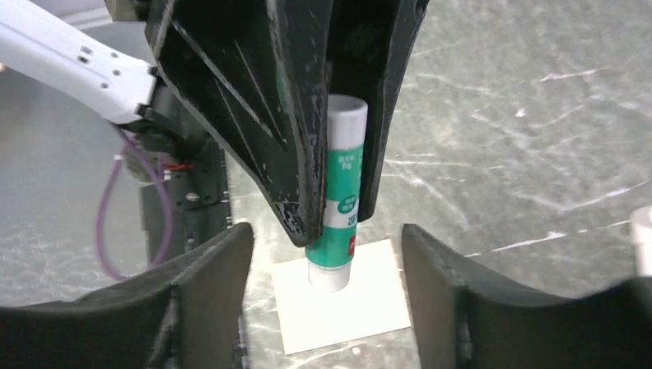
Q1. How far is the surface at 202,331 from the surface at 587,37, in mm?
A1. 668

Q2. Distance from camera to the surface at 345,251: does it exceed 300 millimeters?
A2. No.

Q3. Next: the surface at 202,331 or the surface at 587,37, which is closer to the camera?
A3. surface at 202,331

